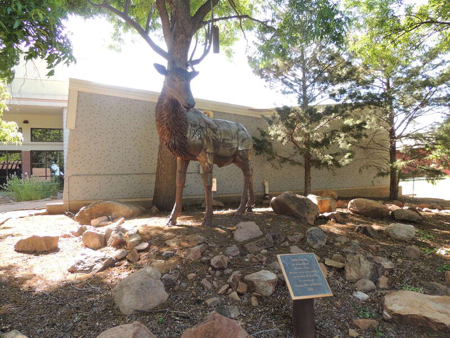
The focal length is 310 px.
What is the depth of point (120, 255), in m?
3.867
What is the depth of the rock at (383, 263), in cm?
366.2
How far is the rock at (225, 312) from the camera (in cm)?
304.0
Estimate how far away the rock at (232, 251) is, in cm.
399.7
